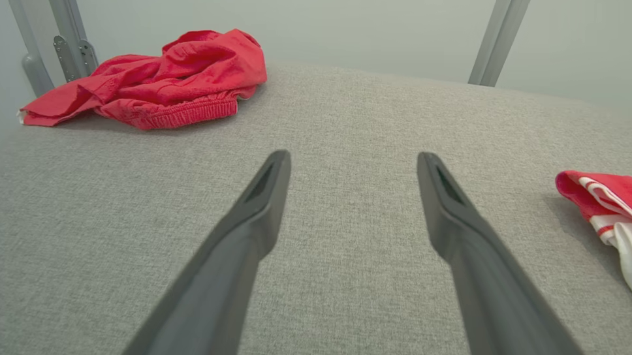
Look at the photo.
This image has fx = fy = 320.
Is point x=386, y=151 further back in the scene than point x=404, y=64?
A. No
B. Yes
A. No
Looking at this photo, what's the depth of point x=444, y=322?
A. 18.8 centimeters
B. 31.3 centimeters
A. 18.8 centimeters
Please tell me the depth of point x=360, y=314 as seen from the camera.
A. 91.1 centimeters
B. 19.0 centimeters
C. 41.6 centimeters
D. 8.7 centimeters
B. 19.0 centimeters
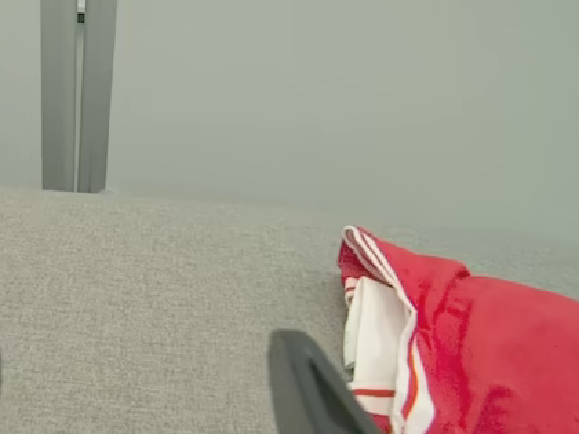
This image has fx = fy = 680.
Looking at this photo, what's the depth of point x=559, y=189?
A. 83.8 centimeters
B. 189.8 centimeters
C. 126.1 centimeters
A. 83.8 centimeters
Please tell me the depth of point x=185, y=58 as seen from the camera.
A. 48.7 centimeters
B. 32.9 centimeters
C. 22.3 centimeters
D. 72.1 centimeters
D. 72.1 centimeters
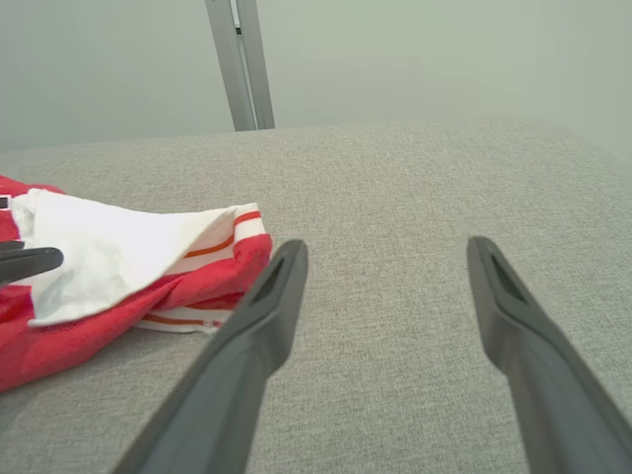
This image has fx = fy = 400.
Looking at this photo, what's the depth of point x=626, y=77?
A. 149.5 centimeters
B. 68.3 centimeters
B. 68.3 centimeters
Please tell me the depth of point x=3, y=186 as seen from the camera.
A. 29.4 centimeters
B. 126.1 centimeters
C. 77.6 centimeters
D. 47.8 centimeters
A. 29.4 centimeters
